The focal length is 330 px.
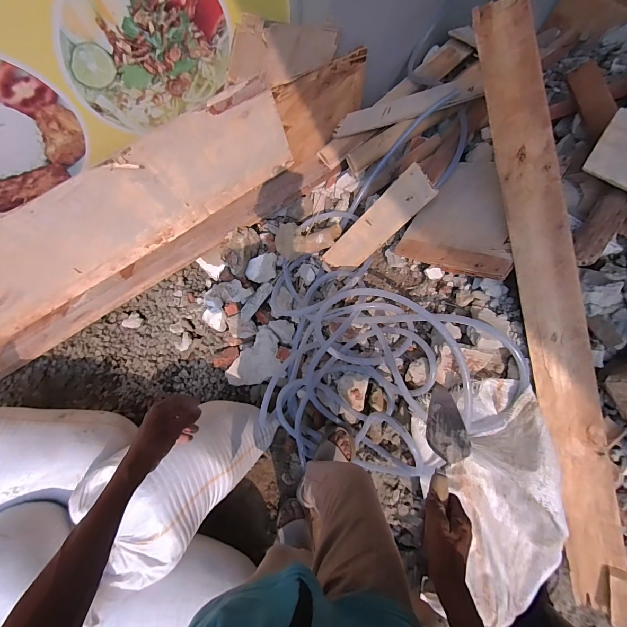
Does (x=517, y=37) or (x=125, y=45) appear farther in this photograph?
(x=125, y=45)

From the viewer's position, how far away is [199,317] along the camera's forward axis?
48.68 inches

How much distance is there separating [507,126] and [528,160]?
9.1cm

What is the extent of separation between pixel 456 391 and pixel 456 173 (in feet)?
2.066

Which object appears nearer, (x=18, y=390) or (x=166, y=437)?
(x=166, y=437)

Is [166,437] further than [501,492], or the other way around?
[501,492]

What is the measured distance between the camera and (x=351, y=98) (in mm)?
1130

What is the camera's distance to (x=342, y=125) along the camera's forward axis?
114.8 cm

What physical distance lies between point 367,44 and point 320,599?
1.392m

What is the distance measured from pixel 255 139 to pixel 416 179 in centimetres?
53.5

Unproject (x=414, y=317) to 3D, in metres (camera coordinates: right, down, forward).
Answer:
(0.264, 0.007, 0.850)

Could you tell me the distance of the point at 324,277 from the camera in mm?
1122

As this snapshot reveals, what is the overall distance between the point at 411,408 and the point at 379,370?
162mm

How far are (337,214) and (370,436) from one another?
0.751 metres

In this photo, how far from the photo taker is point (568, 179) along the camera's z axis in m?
0.745

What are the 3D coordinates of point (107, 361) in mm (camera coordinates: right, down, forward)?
(-757, 172, 1218)

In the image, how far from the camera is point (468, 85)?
0.896 meters

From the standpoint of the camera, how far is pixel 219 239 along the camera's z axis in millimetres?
1149

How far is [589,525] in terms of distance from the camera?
2.476 feet

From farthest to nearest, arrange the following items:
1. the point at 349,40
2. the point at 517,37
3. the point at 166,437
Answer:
the point at 349,40
the point at 517,37
the point at 166,437

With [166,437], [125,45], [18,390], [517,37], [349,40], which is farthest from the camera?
[18,390]

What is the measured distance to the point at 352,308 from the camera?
3.192 feet

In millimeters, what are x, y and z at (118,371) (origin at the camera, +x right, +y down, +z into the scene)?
(-710, 207, 1207)
